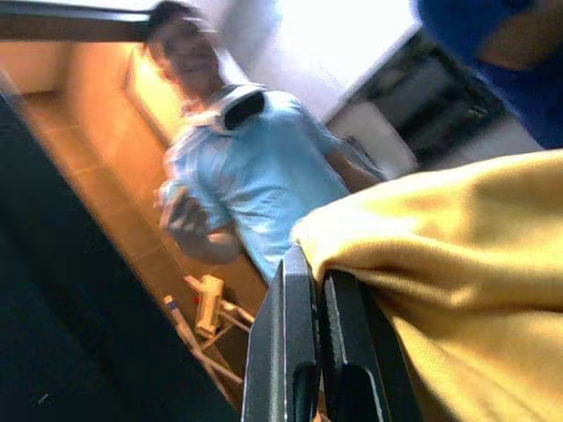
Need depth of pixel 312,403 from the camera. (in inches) About 2.5 inches
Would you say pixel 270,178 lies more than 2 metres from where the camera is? No
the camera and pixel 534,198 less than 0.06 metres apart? No
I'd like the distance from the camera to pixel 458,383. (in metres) About 0.070 metres
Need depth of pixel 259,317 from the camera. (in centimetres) About 7.9 centimetres
